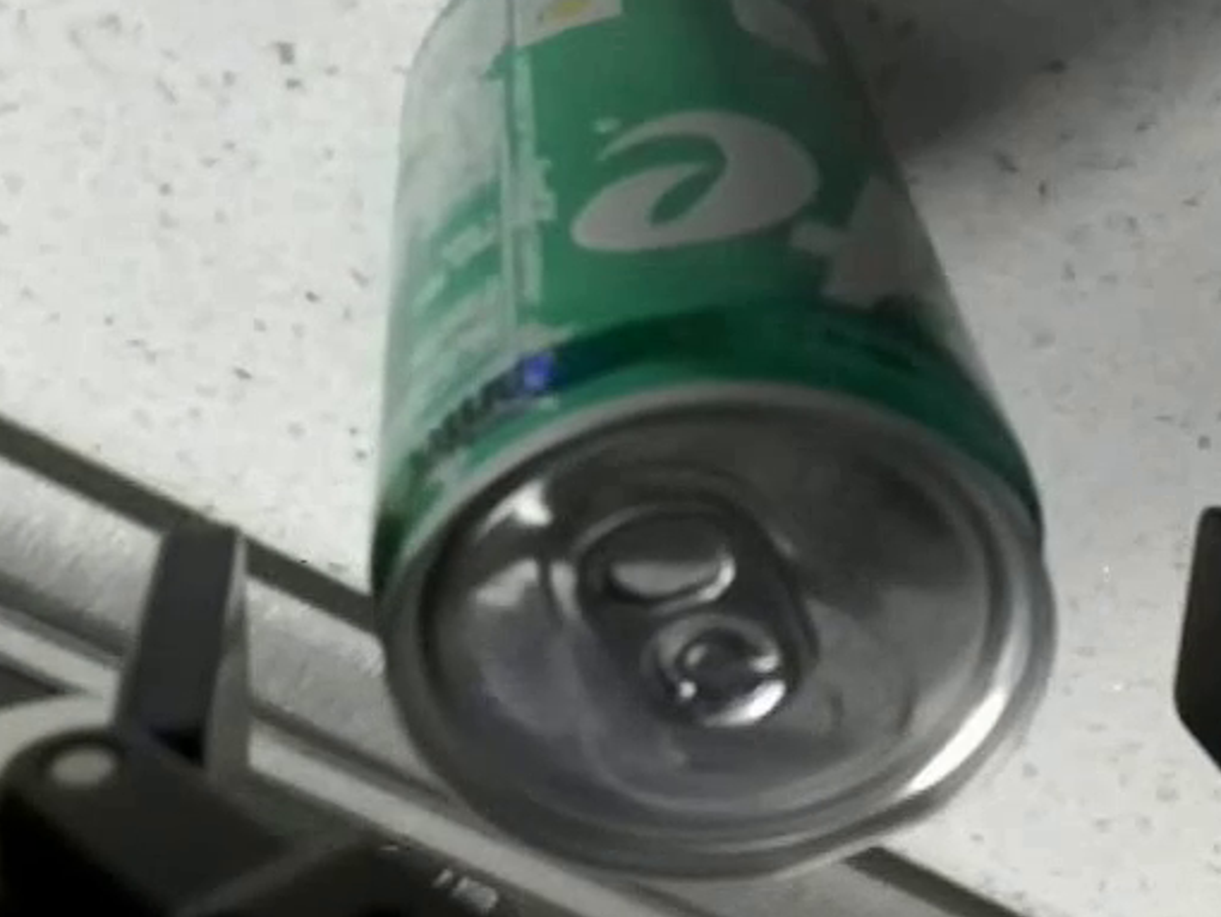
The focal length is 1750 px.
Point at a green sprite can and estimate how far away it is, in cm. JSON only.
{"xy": [707, 537], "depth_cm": 13.7}
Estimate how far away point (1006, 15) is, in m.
0.221
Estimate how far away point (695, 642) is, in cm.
14.1
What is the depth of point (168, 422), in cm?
26.3
